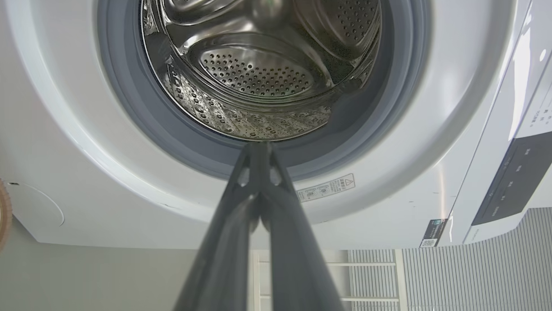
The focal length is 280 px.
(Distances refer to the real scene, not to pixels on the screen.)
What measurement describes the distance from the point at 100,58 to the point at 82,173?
174 mm

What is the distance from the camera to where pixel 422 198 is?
0.38m

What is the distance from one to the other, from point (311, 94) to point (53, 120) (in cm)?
60.8

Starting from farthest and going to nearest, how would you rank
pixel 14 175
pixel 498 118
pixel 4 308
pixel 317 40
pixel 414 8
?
pixel 317 40
pixel 4 308
pixel 14 175
pixel 498 118
pixel 414 8

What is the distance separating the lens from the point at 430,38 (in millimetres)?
270

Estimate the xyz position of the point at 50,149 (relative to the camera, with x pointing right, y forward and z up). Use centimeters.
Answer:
(-30.2, 35.3, 0.8)

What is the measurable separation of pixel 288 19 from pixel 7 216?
2.083 feet

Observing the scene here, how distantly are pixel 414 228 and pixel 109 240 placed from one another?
49.7cm

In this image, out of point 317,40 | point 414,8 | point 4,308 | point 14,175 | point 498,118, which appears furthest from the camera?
point 317,40

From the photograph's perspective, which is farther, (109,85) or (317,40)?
(317,40)

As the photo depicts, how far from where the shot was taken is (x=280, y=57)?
28.16 inches

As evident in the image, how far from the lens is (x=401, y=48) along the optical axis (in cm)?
27.5

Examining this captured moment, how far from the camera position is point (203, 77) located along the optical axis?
731 mm

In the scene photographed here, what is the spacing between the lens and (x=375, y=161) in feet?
1.20

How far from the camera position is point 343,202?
0.41 metres

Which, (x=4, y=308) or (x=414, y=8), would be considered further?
(x=4, y=308)

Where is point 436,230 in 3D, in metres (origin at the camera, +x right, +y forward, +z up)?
(0.235, 0.418, -0.109)

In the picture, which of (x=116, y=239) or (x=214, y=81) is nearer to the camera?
(x=116, y=239)

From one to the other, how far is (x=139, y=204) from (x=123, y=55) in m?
0.22

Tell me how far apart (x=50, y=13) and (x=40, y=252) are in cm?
50.7

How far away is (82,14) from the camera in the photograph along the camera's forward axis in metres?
0.27

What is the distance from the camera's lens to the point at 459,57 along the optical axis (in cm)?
27.8

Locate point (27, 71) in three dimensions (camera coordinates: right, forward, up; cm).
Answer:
(-28.0, 28.7, 9.4)
